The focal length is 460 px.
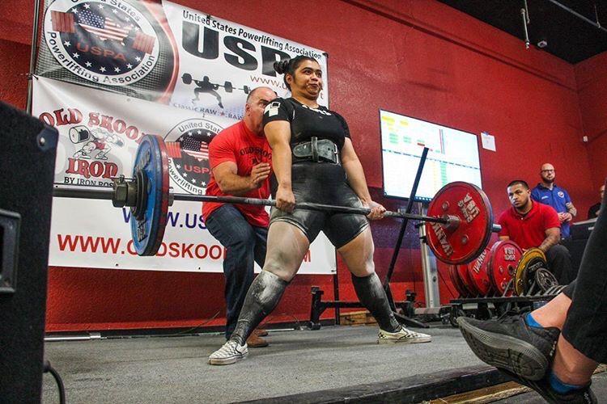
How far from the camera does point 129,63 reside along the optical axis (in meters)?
2.88

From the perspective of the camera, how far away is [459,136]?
13.6ft

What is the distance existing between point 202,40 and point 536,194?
357 cm

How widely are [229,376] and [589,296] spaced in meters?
0.96

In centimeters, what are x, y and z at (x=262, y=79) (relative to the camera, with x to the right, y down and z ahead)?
(-29, -88, 332)

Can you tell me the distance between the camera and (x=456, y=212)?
2.48 m

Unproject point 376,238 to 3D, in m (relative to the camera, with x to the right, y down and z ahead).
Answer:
(0.61, 0.31, 3.88)

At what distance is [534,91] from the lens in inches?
221

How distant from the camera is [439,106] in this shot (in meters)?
4.58

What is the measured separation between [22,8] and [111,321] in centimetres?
193

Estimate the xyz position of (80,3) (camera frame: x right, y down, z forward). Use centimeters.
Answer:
(-132, -118, 275)

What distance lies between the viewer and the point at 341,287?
11.8 feet

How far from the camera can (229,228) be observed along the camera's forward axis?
6.79 feet

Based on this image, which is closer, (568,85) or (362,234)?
(362,234)

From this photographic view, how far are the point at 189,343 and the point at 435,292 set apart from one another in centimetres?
201

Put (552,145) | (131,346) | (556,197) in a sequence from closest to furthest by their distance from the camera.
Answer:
(131,346)
(556,197)
(552,145)

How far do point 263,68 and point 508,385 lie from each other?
2639 millimetres

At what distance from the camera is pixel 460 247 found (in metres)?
2.42

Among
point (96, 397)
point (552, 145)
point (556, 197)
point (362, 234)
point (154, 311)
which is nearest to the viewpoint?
point (96, 397)

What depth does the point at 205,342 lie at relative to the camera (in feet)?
8.05

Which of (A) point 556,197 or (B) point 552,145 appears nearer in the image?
(A) point 556,197

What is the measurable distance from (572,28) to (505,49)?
2.63 feet
